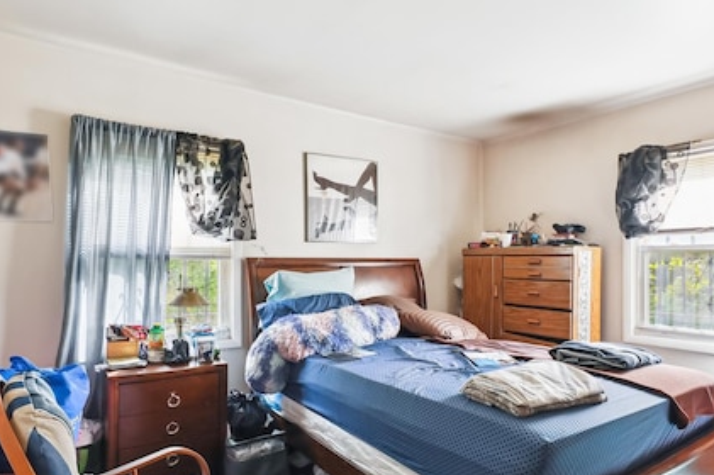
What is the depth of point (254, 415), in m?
2.773
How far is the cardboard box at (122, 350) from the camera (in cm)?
265.2
